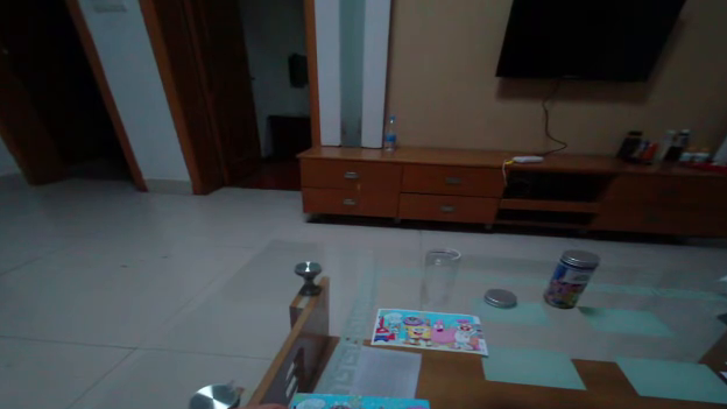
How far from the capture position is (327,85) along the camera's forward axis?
197.0 centimetres

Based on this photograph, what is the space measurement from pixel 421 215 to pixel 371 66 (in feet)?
3.075

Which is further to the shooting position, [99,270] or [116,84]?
[116,84]

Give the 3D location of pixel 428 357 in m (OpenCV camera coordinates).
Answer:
(0.152, 0.470, 0.769)

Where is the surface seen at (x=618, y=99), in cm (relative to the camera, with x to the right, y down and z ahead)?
(122.9, -64.9, 188.6)

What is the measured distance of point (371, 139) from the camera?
6.586 feet

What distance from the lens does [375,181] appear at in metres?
1.763

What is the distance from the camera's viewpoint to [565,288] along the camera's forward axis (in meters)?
0.541

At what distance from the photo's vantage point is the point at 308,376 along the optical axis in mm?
719

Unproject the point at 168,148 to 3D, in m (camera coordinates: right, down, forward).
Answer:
(-1.138, -0.407, 2.316)

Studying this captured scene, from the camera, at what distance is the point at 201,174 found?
8.060 ft

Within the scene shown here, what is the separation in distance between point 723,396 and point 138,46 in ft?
8.492

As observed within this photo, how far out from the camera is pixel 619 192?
1.710 m

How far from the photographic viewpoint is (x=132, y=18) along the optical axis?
195.0cm

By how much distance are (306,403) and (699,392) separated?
47.3 cm

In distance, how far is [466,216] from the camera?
1.843 meters

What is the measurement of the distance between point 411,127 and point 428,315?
5.337 feet

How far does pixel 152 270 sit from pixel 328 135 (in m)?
1.219

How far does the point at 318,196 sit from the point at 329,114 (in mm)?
561
